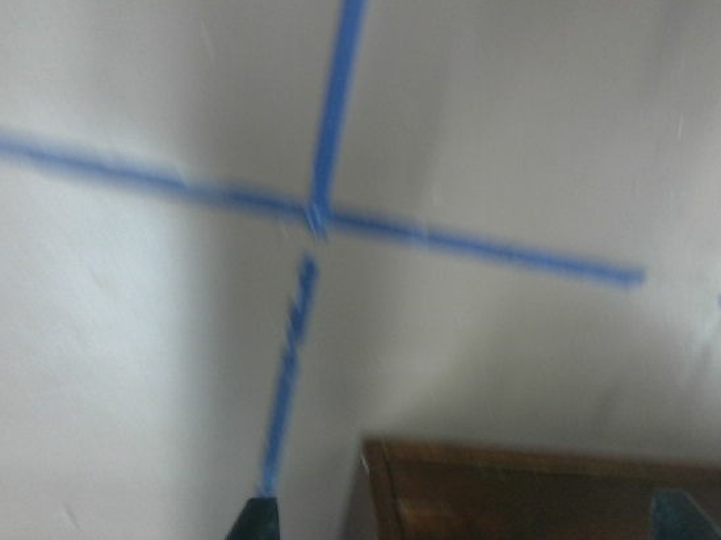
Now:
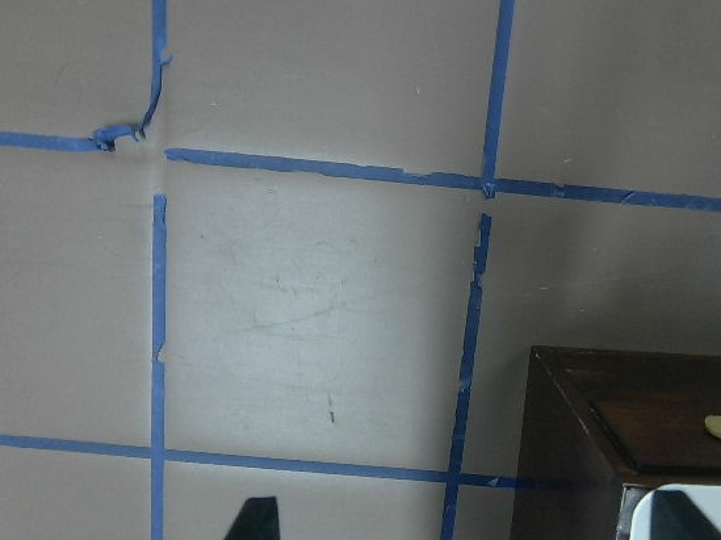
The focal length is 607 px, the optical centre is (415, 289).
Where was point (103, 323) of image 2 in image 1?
out of view
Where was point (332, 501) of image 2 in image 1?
out of view
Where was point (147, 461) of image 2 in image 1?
out of view
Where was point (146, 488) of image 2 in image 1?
out of view
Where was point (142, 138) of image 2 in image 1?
out of view
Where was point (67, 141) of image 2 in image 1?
out of view
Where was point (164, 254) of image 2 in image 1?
out of view
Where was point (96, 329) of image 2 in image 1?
out of view
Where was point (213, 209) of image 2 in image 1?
out of view
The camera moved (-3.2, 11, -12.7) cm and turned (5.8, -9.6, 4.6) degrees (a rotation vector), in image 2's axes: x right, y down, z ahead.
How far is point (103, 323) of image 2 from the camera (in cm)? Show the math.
In image 1: out of view, so can't triangulate
Depth by eye ≈ 46.1 cm
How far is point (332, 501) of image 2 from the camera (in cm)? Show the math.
In image 1: out of view, so can't triangulate
Depth by eye ≈ 49.5 cm
